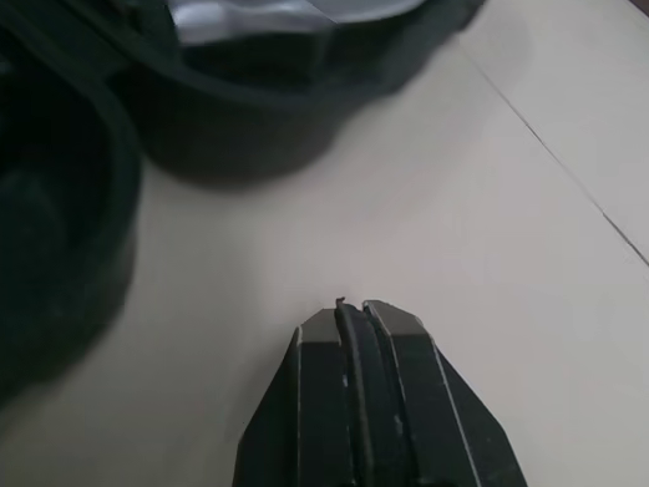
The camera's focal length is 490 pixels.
- Compute the depth of pixel (350, 321) in camera coordinates. Use m. No need to be exact. Return JSON.
- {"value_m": 0.08}
- How far back from the lens is pixel (233, 239) in m? No need to be exact. Return JSON.
- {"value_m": 0.10}
- how much farther is pixel (502, 70) compared to pixel (199, 366)
Use m. No need to be exact. Return JSON.
- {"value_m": 0.08}
- depth from camera for pixel (546, 150)
Use m. No need to be exact. Return JSON.
- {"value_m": 0.15}
- Measure the straight-line distance from pixel (502, 70) to pixel (454, 416). Use m. No need to be exact. Return JSON.
- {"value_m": 0.14}
- What's the z-distance of pixel (454, 416) from the camera in m? No need to be exact. Return JSON.
- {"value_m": 0.06}
- What's the range from the camera to pixel (77, 47) in m? No need to be exact. Return JSON.
- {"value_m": 0.08}
- How far is pixel (350, 321) from pixel (199, 366) in m? No need to be exact. Return JSON.
- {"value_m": 0.03}
